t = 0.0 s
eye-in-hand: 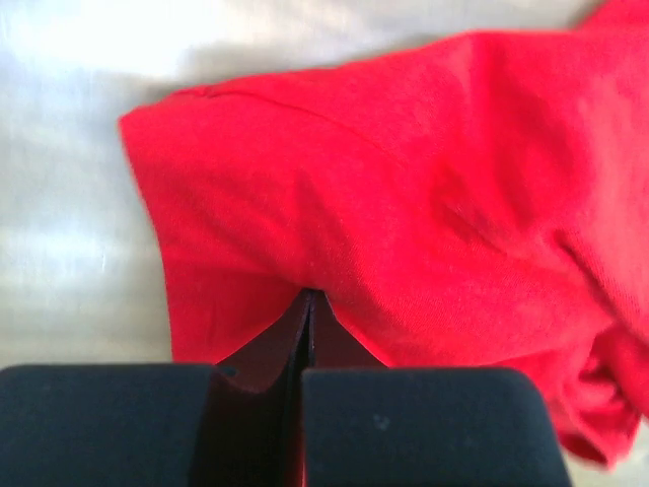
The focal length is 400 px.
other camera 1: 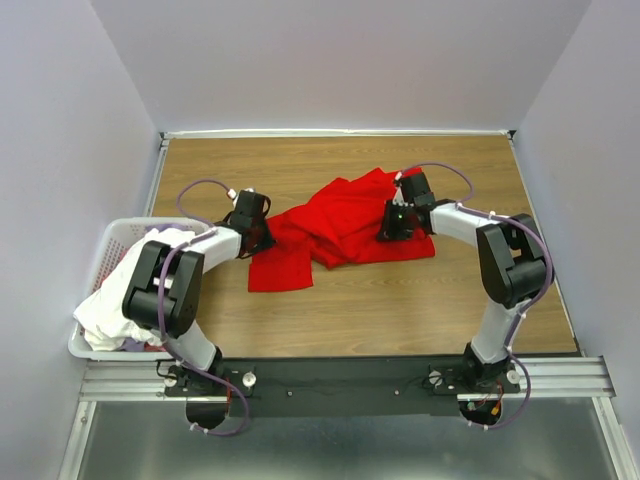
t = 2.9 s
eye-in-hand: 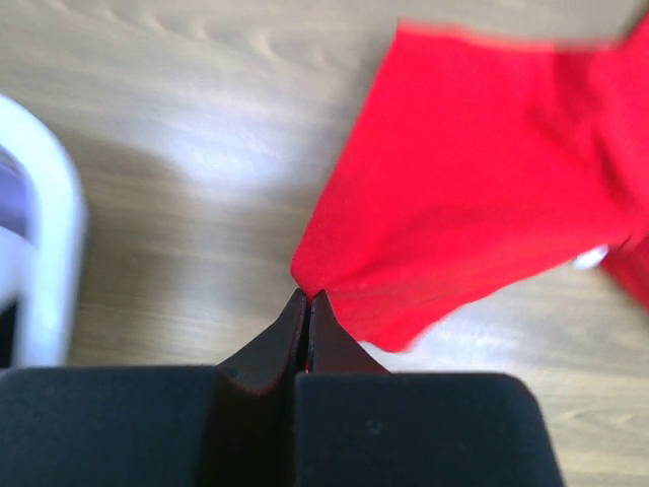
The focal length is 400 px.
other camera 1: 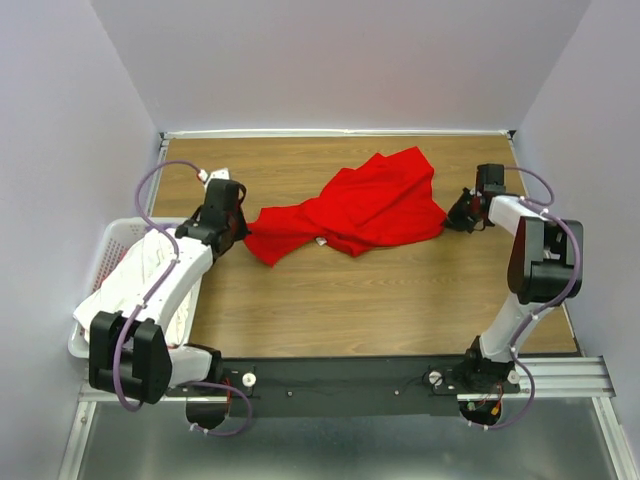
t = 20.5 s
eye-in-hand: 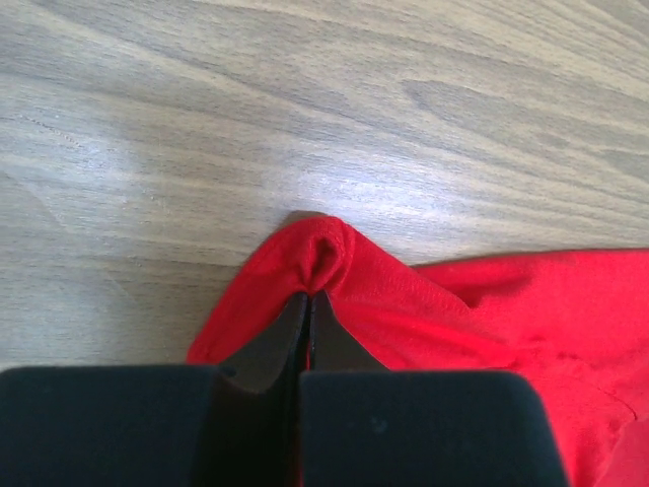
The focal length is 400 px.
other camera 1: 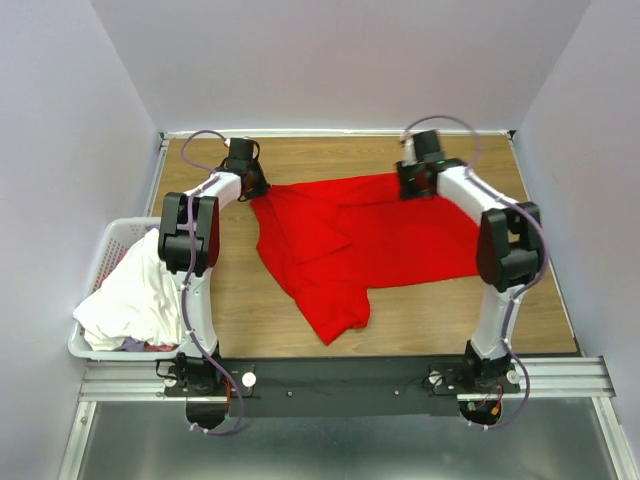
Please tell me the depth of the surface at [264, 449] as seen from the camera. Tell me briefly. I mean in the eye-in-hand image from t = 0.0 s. The camera is 5.7cm from the surface at [264, 449].
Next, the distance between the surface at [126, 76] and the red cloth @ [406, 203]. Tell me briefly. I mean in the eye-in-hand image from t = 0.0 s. Approximately 9.6cm.
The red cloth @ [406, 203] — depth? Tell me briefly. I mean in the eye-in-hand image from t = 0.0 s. Depth: 13.9cm.
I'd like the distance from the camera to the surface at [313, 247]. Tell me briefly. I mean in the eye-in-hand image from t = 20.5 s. I'd estimate 14.6cm.
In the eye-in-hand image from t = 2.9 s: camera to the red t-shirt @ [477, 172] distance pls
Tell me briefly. Depth: 26.0cm.
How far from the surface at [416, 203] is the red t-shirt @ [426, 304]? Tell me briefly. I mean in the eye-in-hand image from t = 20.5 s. Somewhere around 4.3cm.
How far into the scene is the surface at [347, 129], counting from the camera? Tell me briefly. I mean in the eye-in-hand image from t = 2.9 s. Roughly 24.5cm.
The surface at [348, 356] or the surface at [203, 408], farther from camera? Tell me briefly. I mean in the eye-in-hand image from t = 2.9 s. That would be the surface at [348, 356].
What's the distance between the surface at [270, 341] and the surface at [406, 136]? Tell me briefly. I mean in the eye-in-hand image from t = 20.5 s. Estimated: 9.8cm.
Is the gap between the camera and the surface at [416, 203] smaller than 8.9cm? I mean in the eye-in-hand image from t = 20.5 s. no
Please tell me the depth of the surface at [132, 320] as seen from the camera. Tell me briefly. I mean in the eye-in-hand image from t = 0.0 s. Roughly 13.7cm.
